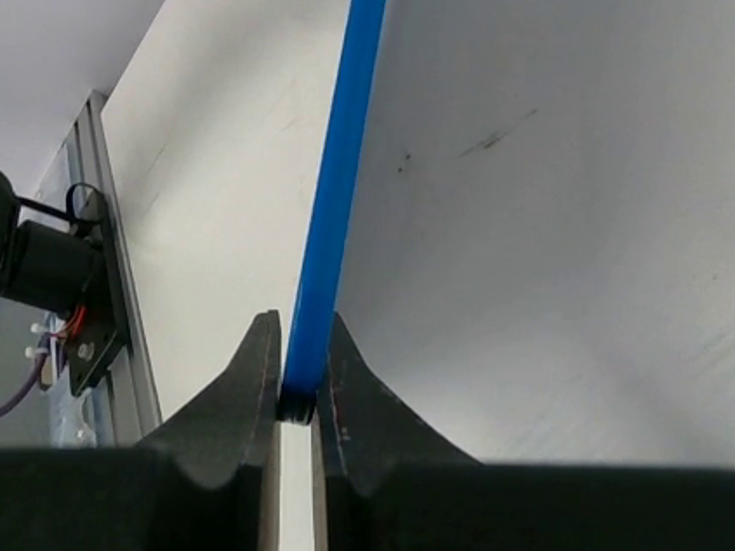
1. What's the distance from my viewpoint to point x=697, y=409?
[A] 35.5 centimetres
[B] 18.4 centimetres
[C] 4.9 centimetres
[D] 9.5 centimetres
B
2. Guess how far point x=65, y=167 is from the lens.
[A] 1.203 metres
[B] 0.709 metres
B
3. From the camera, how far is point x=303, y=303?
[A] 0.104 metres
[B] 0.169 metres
A
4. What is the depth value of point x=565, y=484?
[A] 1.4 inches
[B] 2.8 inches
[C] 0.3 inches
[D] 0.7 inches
A
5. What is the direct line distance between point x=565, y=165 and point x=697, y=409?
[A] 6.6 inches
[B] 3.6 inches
B
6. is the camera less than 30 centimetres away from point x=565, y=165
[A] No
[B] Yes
B
